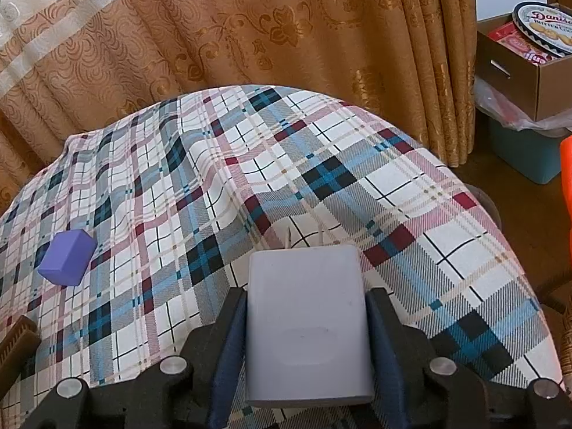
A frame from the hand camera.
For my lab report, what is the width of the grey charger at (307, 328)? Approx. 3.7 centimetres.
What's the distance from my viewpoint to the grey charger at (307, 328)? Approx. 10.4 centimetres.
